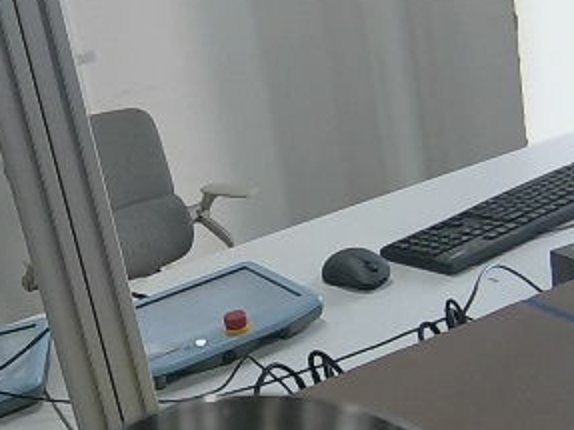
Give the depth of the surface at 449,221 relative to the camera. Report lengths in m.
1.416

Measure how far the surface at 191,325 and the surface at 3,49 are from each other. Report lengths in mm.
622

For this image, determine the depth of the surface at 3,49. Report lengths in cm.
60.2

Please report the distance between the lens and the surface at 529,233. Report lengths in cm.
133.0

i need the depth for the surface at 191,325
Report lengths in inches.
46.0

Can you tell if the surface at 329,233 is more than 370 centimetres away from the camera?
no

